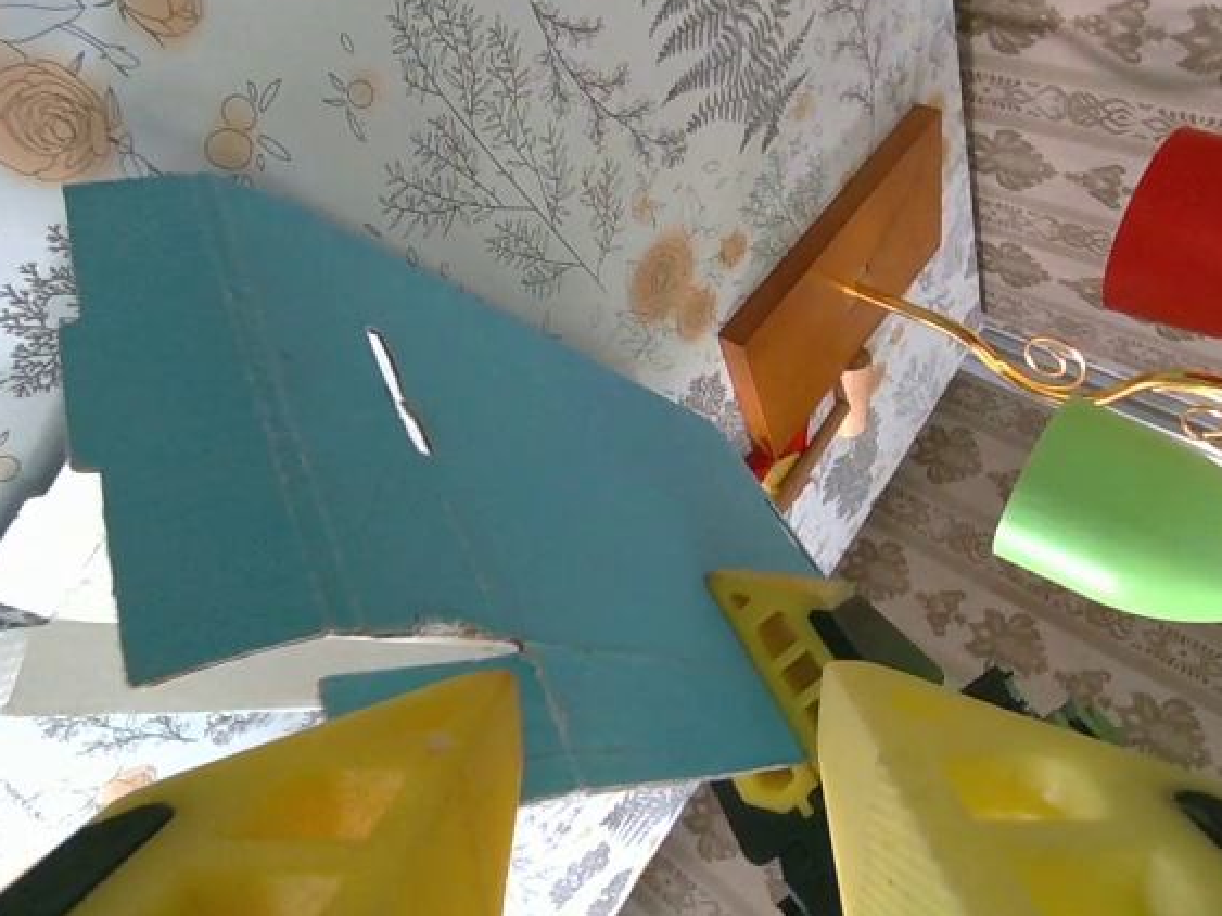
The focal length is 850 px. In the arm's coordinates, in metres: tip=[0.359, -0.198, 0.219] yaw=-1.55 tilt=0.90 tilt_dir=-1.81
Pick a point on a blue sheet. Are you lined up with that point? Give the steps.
Blue sheet: pixel (389, 465)
Going straight down, the gripper lands at: (245, 402)
Offset right in the image ≈ 0.016 m
Offset up in the image ≈ -0.020 m
Image right, in the arm's axes = (cos(yaw), sin(yaw)) = (cos(-1.55), sin(-1.55)) = (0.021, -1.000)
Image up, in the arm's axes = (-sin(yaw), cos(yaw)) = (1.000, 0.021)
Move = offset right * image right + offset up * image up = 0.016 * (0.021, -1.000) + (-0.020) * (1.000, 0.021) = (-0.020, -0.016) m
Goal = tip + move = (0.359, -0.198) + (-0.020, -0.016) = (0.339, -0.214) m
Length of the move = sqrt((-0.020)^2 + (-0.016)^2) = 0.026 m
Lined up (within 0.02 m)? 0.026 >= 0.02, so no
